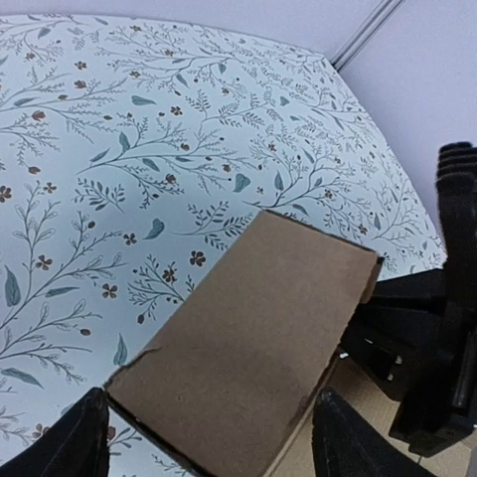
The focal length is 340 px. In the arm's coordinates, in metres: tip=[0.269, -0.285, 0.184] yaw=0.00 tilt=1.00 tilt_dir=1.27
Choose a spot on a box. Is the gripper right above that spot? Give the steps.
Box: pixel (221, 388)
Spot straight below the gripper: (199, 408)
Error right in the image: about 0.007 m
Error up in the image: about 0.007 m
Image right, in the arm's axes = (cos(yaw), sin(yaw)) = (cos(0.00), sin(0.00)) = (1.000, 0.000)
Image up, in the arm's axes = (-sin(yaw), cos(yaw)) = (0.000, 1.000)
Move = error right * image right + error up * image up = 0.007 * (1.000, 0.000) + 0.007 * (0.000, 1.000) = (0.007, 0.007) m
Goal = tip + move = (0.269, -0.285) + (0.007, 0.007) = (0.276, -0.278) m
Distance to move = sqrt(0.007^2 + 0.007^2) = 0.010 m
Lined up (within 0.02 m)? 0.010 < 0.02, so yes
